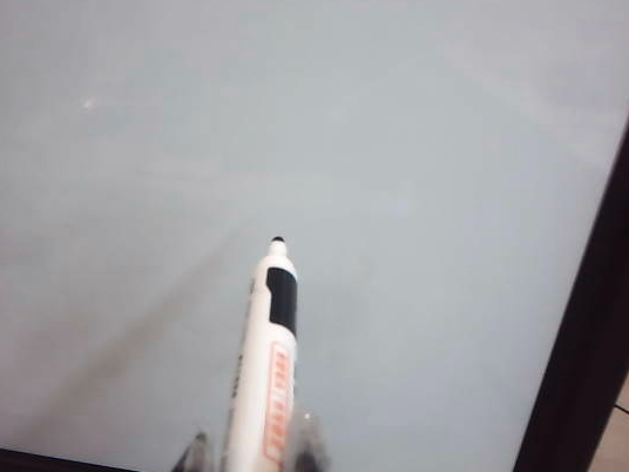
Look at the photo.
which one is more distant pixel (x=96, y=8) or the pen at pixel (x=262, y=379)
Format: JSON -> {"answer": "pixel (x=96, y=8)"}
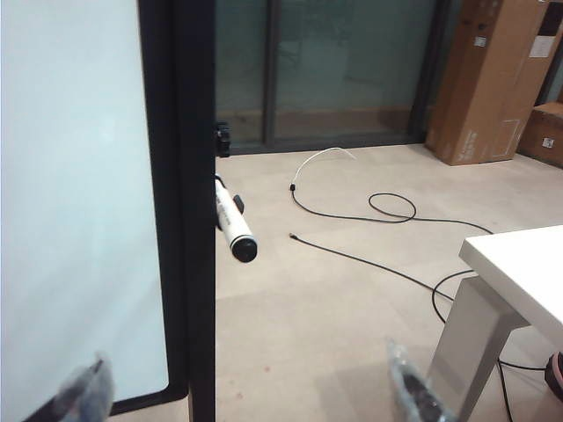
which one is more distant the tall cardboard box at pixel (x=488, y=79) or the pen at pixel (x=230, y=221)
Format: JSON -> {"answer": "tall cardboard box"}
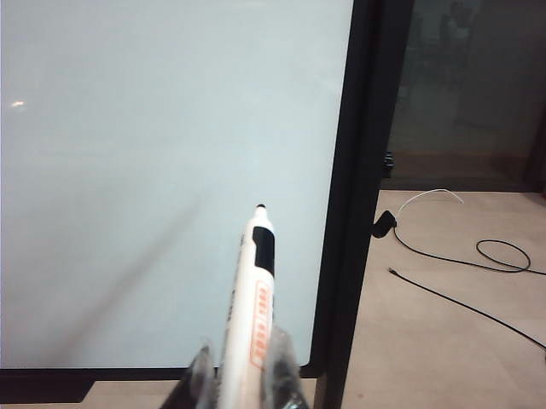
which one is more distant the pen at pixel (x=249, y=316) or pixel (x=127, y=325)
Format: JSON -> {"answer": "pixel (x=127, y=325)"}
